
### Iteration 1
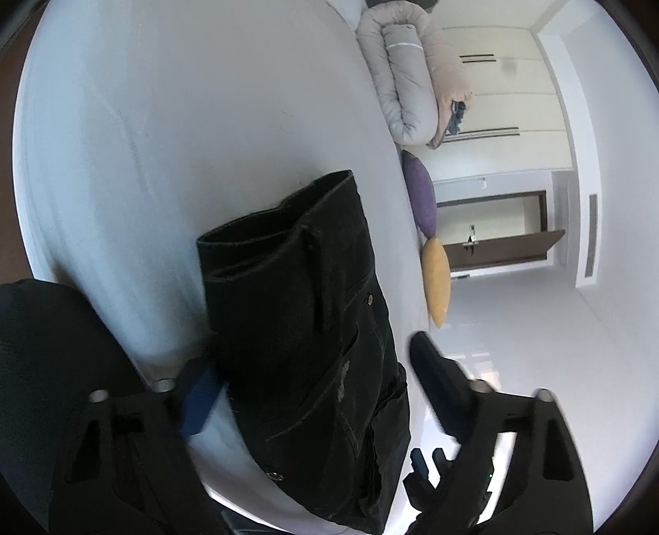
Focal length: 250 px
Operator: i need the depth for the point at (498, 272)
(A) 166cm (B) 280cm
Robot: (B) 280cm
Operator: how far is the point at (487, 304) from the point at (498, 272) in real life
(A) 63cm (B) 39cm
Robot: (A) 63cm
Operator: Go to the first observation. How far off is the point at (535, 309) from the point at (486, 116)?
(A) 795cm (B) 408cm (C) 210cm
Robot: (C) 210cm

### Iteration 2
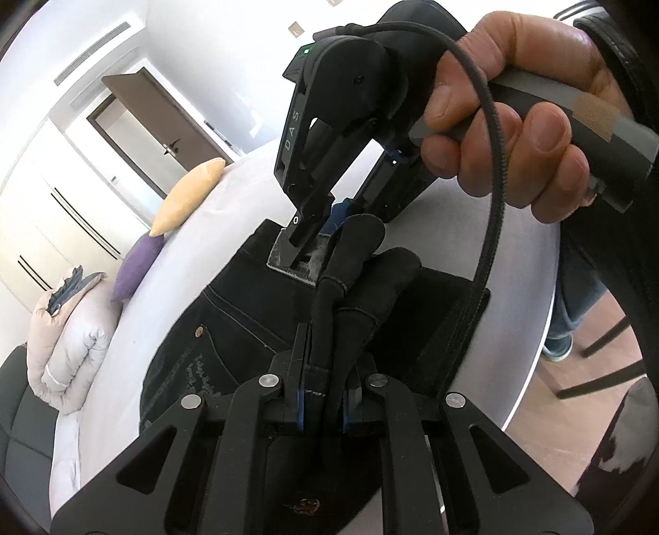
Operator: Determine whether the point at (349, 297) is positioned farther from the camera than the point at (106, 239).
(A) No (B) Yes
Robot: (A) No
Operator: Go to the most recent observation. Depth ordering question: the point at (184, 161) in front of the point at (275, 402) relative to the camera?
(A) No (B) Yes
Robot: (A) No
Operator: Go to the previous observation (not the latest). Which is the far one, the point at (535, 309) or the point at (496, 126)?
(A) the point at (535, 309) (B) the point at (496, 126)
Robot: (A) the point at (535, 309)
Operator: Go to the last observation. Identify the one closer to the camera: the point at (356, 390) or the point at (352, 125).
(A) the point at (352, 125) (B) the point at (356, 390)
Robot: (B) the point at (356, 390)
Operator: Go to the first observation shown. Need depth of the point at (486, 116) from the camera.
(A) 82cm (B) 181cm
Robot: (B) 181cm
